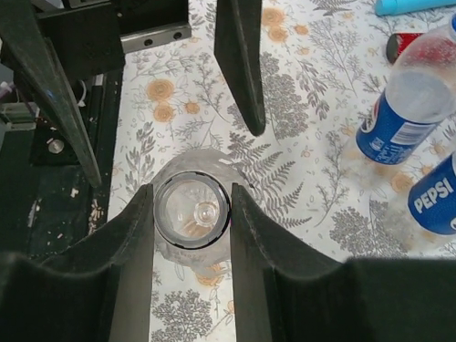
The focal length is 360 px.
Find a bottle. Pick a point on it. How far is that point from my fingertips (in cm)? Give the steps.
Where the fingertips would meet: at (195, 193), depth ≈ 14.9 cm
Bottle: at (445, 66), depth ≈ 25.6 cm
Ahead = object depth - fingertip depth = 25.6 - 14.9 = 10.7 cm
Right of the fingertips ≈ 17.9 cm
Down from the fingertips ≈ -7.8 cm
Total distance = sqrt(ahead^2 + right^2 + down^2) = sqrt(10.7^2 + 17.9^2 + (-7.8)^2) = 22.3 cm
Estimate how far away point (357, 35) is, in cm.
54.1
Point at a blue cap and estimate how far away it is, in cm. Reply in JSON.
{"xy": [386, 5], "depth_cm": 54.2}
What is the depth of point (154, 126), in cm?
47.3
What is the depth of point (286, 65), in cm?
51.7
